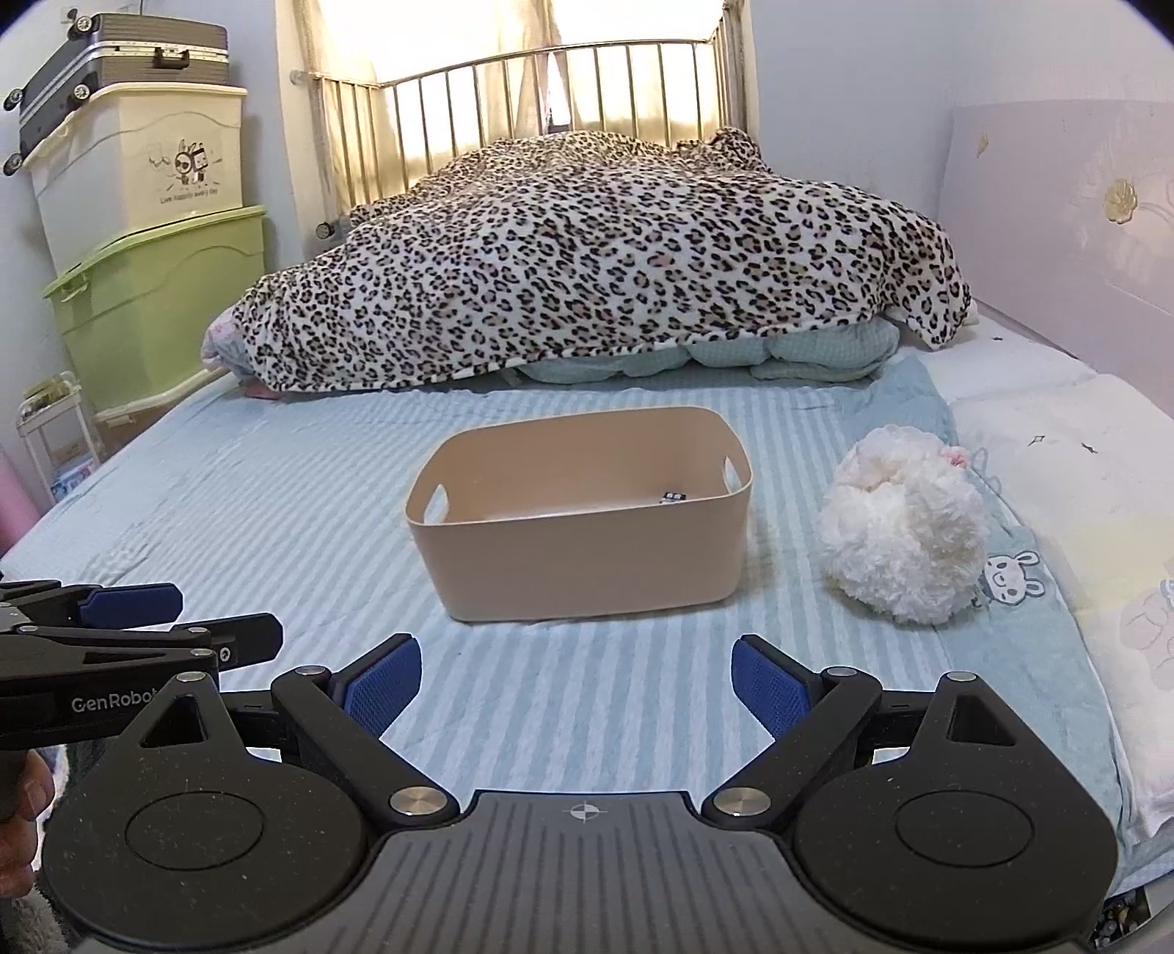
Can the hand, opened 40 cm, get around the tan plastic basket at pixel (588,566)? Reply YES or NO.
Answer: YES
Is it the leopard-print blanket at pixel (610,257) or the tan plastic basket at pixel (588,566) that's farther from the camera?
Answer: the leopard-print blanket
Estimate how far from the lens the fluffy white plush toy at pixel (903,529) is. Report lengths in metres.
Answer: 0.414 m
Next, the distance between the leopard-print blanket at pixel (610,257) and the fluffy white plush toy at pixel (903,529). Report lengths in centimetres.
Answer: 63.8 cm
